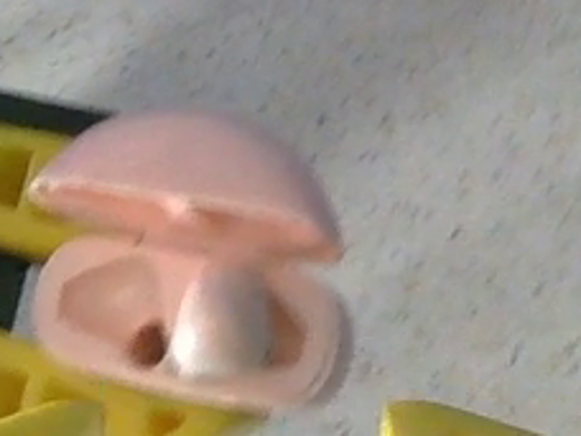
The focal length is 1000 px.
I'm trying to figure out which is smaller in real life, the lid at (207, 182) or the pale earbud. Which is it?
The pale earbud

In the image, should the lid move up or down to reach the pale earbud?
Down

